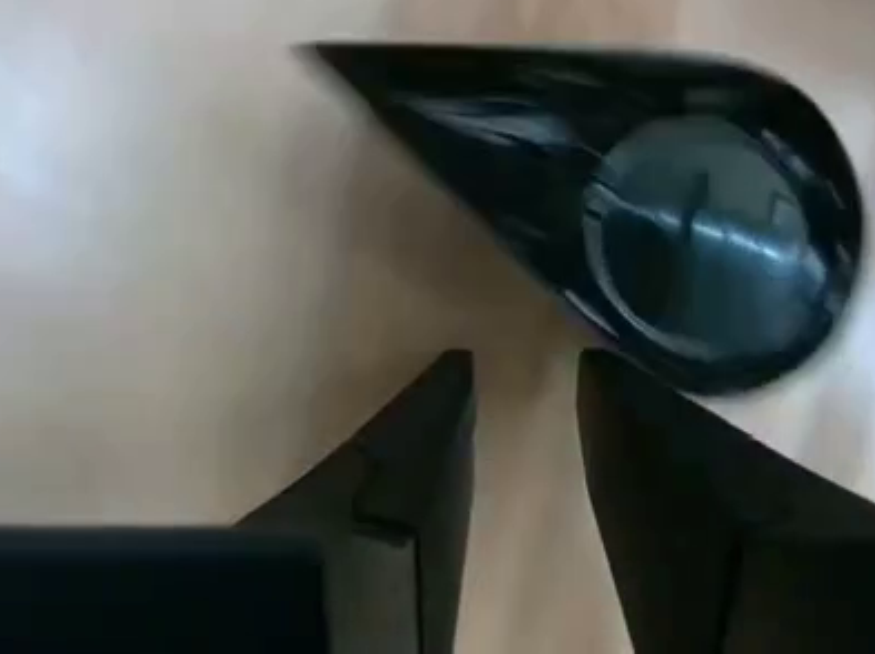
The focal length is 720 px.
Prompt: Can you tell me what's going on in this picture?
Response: Two dark gripper fingers are near a glossy, dark teardrop-shaped dish on a pale, wood-toned surface.

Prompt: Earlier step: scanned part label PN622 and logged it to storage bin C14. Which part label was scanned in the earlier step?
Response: The scanned part label was PN622.

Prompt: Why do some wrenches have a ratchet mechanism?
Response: A ratchet lets you keep turning a fastener in one direction without lifting the wrench off and repositioning it.

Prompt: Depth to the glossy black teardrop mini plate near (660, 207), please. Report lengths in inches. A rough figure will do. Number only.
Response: 4

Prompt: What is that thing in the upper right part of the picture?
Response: It's a shiny, dark teardrop-shaped dish with a rounded hollow at its wide end.

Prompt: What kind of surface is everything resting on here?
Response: It's a smooth, light tan surface that looks like wood.

